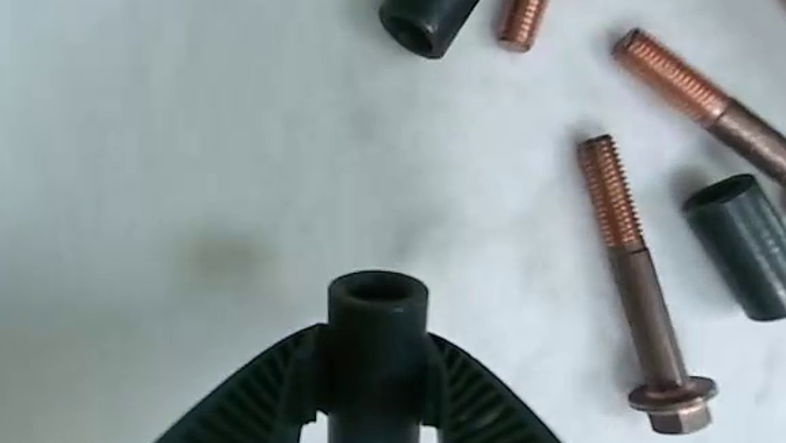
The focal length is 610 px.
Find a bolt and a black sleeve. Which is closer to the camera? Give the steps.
Bolt: pixel (636, 276), depth ~ 15.4 cm
Black sleeve: pixel (378, 385), depth ~ 12.0 cm
Comparison: 12.0 < 15.4
Answer: black sleeve
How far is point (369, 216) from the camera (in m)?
0.15
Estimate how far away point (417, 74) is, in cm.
15.1
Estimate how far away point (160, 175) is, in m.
0.14
